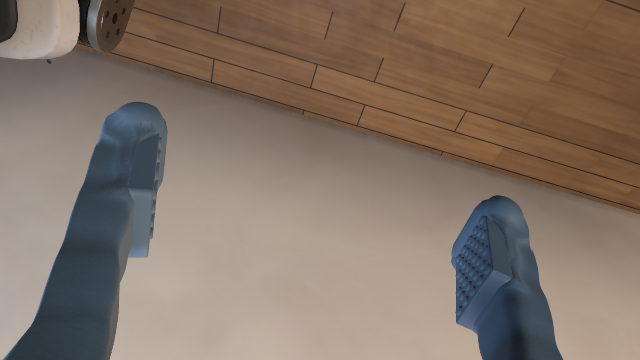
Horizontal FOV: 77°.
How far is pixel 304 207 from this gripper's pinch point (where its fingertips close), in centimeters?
96.8

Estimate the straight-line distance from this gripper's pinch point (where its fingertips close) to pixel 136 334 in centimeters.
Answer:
71.6

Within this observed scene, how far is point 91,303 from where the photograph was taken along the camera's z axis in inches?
2.63

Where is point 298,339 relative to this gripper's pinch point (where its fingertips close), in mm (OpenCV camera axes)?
(-43, 311, 658)

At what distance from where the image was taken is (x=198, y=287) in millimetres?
820

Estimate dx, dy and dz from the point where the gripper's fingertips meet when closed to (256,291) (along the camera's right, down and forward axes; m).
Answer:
(-0.134, 0.233, 0.716)

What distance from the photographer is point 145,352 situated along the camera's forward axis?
695 mm

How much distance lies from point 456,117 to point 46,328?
4.952 feet

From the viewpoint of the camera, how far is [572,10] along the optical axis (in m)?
1.214

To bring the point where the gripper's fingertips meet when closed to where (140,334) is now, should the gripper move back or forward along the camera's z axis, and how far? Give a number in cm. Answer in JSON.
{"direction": "forward", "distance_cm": 58.0}

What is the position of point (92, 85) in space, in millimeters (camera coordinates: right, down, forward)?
(-711, -296, 1265)

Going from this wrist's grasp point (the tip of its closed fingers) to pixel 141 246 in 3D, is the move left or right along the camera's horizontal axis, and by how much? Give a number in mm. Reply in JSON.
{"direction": "left", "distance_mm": 45}

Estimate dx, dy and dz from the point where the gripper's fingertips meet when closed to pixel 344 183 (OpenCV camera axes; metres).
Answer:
(0.074, 0.009, 1.101)

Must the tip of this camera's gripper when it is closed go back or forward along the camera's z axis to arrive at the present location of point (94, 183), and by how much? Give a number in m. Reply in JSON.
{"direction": "back", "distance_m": 0.043}

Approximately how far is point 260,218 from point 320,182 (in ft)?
0.841

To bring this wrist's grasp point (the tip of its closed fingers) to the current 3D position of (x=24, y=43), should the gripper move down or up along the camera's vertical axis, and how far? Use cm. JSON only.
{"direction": "up", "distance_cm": 25.0}

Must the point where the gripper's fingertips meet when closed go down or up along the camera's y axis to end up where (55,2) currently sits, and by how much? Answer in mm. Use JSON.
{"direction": "up", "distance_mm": 308}

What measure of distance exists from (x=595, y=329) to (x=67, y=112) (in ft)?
5.035

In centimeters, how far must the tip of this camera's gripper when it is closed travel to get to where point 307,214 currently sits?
95.1

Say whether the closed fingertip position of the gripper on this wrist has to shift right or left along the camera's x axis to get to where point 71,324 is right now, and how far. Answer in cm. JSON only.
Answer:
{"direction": "left", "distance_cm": 3.9}
